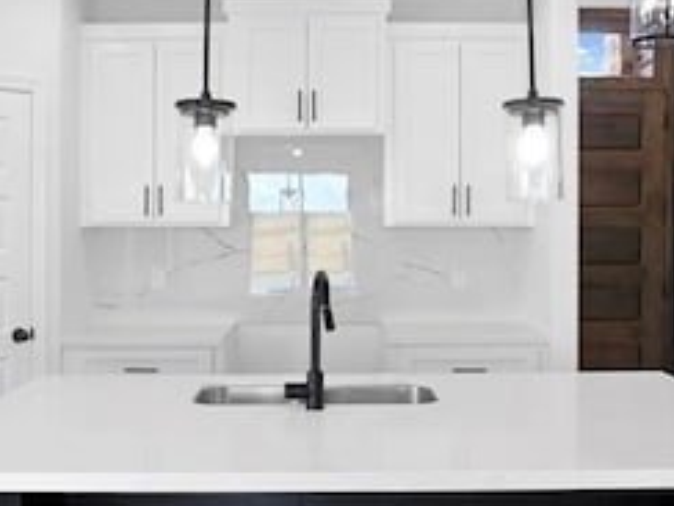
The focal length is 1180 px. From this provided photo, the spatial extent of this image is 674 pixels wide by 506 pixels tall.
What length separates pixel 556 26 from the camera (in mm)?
5029

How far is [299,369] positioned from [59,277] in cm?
133

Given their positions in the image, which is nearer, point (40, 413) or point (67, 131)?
point (40, 413)

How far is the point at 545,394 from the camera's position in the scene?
328 cm

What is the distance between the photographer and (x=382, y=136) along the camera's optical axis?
5.46 metres

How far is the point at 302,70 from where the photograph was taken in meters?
5.27

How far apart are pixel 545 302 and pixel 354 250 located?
3.37 feet

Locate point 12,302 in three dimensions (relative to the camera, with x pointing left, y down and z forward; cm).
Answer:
(134, 21, 483)

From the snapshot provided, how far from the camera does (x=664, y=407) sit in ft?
9.96

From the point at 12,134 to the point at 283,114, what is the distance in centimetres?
118

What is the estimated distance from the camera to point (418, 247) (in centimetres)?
574

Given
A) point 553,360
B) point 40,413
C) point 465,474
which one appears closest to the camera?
point 465,474

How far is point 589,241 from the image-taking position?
7.47m

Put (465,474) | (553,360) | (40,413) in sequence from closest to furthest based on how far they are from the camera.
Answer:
1. (465,474)
2. (40,413)
3. (553,360)

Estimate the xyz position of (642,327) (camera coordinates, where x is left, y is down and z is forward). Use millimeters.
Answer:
(-1918, 475, 7544)

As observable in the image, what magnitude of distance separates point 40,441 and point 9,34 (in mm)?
2786

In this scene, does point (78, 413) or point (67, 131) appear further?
point (67, 131)

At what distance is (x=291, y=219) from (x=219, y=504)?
3.16 meters

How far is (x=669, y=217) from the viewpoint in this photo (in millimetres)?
7605

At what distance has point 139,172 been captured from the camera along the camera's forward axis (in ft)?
17.4

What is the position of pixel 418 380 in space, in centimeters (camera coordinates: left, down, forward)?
(-24, 37, 344)

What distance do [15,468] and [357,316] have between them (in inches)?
141
